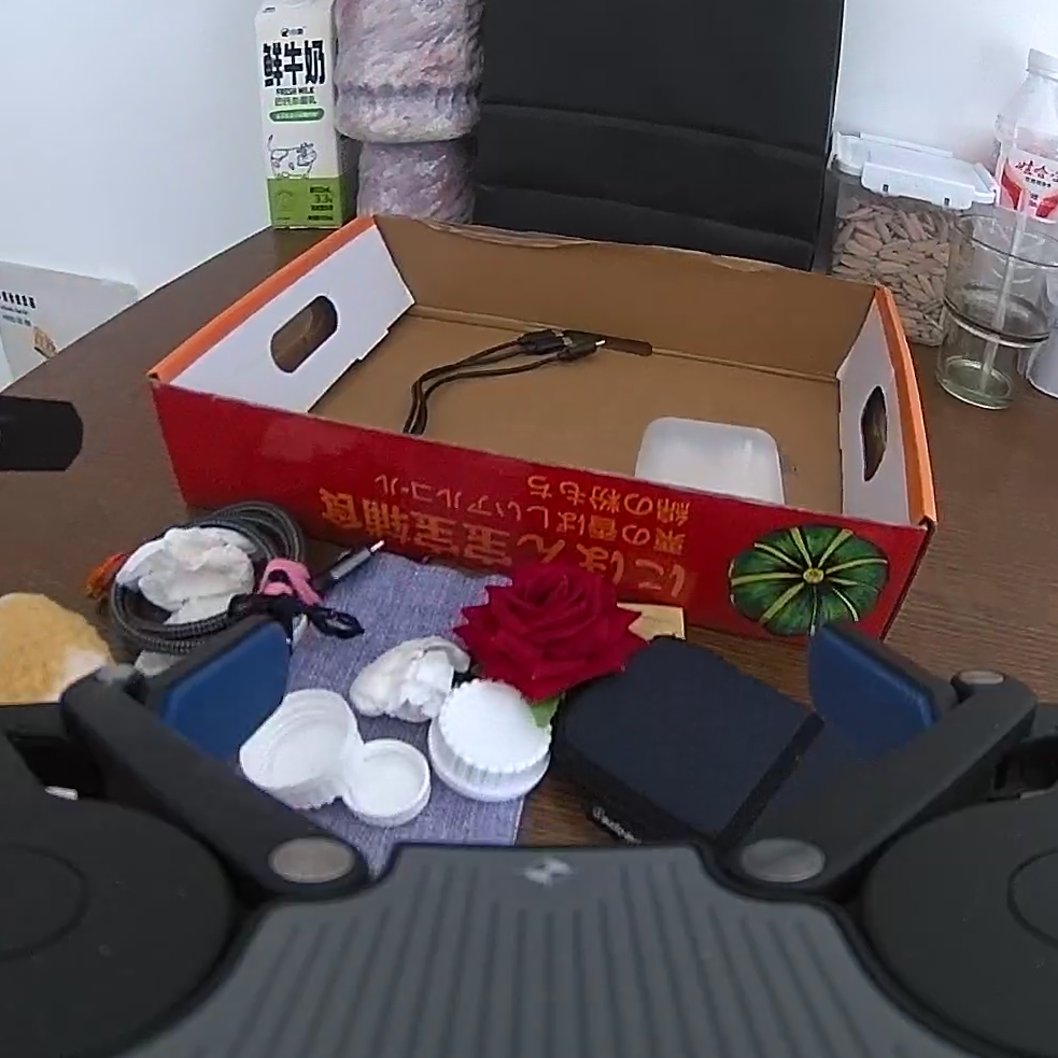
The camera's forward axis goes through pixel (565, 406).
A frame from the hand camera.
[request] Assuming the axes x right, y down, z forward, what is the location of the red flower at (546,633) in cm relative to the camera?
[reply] (-0.2, 6.4, 25.6)
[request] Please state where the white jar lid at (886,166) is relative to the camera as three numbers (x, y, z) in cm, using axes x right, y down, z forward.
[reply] (22.6, -18.2, 48.5)
